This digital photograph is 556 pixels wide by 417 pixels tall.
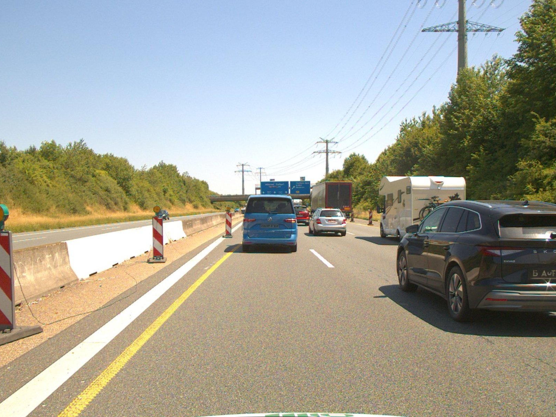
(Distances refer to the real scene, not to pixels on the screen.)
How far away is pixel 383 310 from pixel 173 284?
442 centimetres

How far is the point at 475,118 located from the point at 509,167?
10.2 metres

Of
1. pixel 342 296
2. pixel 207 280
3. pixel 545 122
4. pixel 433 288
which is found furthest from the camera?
pixel 545 122

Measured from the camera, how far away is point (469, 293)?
741cm

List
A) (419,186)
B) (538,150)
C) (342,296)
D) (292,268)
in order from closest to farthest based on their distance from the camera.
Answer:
(342,296) → (292,268) → (419,186) → (538,150)

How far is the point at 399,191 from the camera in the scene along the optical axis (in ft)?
83.1

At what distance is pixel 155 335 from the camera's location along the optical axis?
6612 millimetres

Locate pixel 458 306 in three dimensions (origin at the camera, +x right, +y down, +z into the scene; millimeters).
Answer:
(2471, 1279, 7680)

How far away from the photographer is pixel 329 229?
29.5 metres

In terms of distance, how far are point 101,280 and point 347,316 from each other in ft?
19.4

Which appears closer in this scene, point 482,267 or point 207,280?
point 482,267

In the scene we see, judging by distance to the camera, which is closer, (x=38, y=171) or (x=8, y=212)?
(x=8, y=212)

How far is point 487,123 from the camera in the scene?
47.9 metres

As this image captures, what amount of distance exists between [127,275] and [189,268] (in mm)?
1809

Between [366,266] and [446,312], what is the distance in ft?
21.1

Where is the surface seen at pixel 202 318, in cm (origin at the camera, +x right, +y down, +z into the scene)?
(-103, 142, 763)

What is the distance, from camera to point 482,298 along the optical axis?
6.95 metres

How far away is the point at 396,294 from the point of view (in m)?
9.81

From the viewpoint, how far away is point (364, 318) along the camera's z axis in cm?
770

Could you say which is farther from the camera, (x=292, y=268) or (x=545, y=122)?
(x=545, y=122)

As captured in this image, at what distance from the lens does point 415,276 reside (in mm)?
9790

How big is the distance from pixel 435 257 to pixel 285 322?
264 cm

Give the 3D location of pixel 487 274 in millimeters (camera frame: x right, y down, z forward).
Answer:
(2580, 774, 6905)
